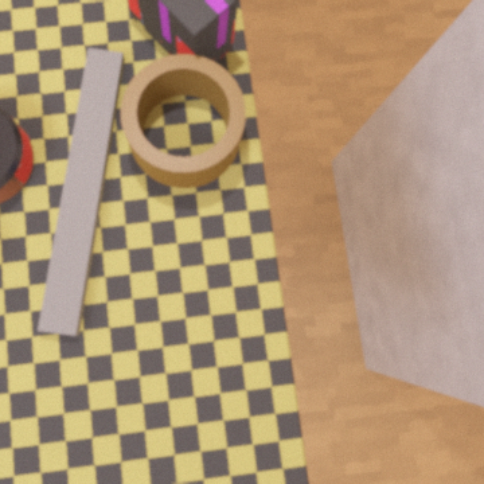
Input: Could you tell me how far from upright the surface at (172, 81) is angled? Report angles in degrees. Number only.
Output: 0
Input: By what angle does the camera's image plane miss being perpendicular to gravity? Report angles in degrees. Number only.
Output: 10
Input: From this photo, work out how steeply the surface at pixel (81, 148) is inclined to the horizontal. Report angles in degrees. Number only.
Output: 0
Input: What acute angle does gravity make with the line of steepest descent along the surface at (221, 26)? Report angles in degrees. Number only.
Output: 0
